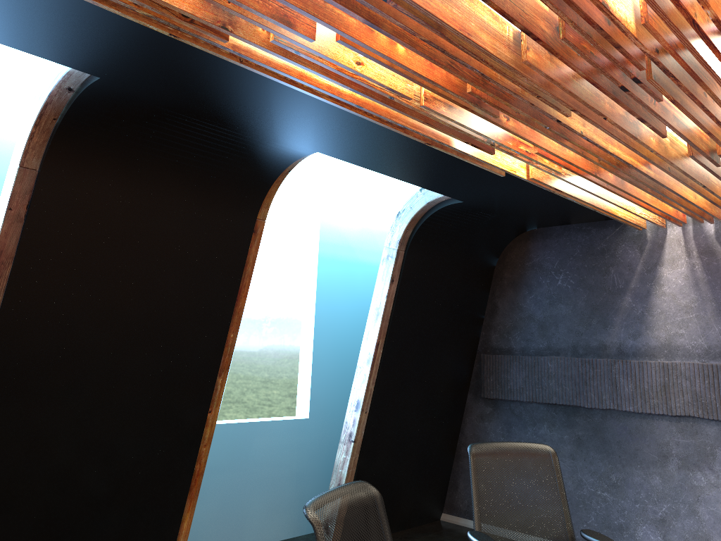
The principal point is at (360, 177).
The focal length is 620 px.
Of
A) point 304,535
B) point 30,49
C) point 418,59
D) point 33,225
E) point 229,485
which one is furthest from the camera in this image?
point 304,535

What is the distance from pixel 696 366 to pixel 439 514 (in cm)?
314

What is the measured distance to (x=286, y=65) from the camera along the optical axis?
2.82 meters

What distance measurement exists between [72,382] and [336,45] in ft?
8.88

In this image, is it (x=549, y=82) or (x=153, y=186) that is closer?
(x=549, y=82)

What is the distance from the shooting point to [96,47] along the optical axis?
2.88 metres

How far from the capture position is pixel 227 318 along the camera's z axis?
451 cm

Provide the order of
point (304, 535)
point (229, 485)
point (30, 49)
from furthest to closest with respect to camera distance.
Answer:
point (304, 535) > point (229, 485) > point (30, 49)

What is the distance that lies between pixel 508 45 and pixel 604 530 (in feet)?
16.2

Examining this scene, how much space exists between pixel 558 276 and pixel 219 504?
3.86m

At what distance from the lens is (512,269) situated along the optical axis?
6734 mm

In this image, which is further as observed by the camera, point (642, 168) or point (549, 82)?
point (642, 168)

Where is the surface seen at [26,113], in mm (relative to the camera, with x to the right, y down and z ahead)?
(-2537, -492, 4690)

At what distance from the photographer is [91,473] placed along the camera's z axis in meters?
3.92

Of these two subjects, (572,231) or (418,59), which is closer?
(418,59)

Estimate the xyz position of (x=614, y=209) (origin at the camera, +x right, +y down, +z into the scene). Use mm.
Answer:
(2144, 268, 5215)

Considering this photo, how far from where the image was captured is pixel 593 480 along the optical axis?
5.68 meters

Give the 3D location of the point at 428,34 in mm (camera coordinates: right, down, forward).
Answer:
(271, -574, 2467)

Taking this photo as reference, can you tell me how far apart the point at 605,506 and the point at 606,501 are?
0.04 m

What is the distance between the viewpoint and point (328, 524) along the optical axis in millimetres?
2055

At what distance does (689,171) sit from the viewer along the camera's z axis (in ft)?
13.3

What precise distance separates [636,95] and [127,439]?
12.2 feet

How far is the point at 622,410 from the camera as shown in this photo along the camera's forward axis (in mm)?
5632
